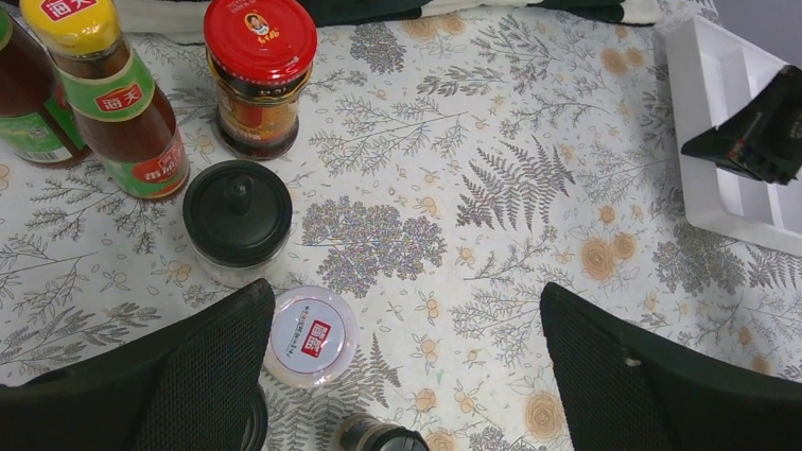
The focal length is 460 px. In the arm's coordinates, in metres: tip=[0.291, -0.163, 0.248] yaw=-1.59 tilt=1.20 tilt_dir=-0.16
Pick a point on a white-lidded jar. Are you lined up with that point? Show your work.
White-lidded jar: at (314, 337)
Spot straight below the gripper: (332, 328)
Gap right in the picture ≈ -0.010 m
Gap up in the picture ≈ -0.005 m
Picture right, in the arm's axes = (cos(yaw), sin(yaw)) = (cos(-1.59), sin(-1.59)) = (-0.019, -1.000)
Picture up, in the arm's axes = (-sin(yaw), cos(yaw)) = (1.000, -0.019)
Move = gap right × picture right + gap up × picture up = -0.010 × (-0.019, -1.000) + (-0.005) × (1.000, -0.019) = (-0.005, 0.010) m
Goal = tip + move = (0.291, -0.163) + (-0.005, 0.010) = (0.286, -0.153) m
Distance to move = √((-0.005)² + 0.010²) = 0.011 m
Lined up (within 0.02 m)? 0.011 < 0.02, so yes
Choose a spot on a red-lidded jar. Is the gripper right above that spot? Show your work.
Red-lidded jar: at (258, 23)
Spot straight below the gripper: (332, 328)
Gap right in the picture ≈ -0.061 m
Gap up in the picture ≈ 0.173 m
Picture right, in the arm's axes = (cos(yaw), sin(yaw)) = (cos(-1.59), sin(-1.59)) = (-0.019, -1.000)
Picture up, in the arm's axes = (-sin(yaw), cos(yaw)) = (1.000, -0.019)
Move = gap right × picture right + gap up × picture up = -0.061 × (-0.019, -1.000) + 0.173 × (1.000, -0.019) = (0.174, 0.058) m
Goal = tip + move = (0.291, -0.163) + (0.174, 0.058) = (0.465, -0.105) m
Distance to move = √(0.174² + 0.058²) = 0.183 m
Lined up (within 0.02 m)? 0.183 ≥ 0.02, so no
